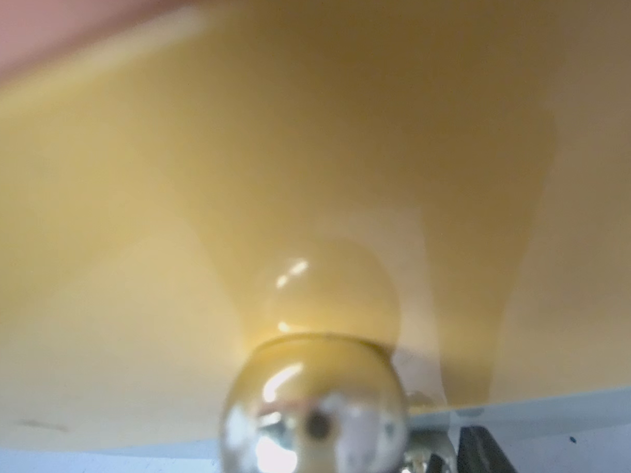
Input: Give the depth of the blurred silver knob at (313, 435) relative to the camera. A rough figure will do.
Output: 6cm.
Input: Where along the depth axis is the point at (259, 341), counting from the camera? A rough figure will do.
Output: 7cm.
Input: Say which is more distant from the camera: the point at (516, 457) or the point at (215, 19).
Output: The point at (516, 457).
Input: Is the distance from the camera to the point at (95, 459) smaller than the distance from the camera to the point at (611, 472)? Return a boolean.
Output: False
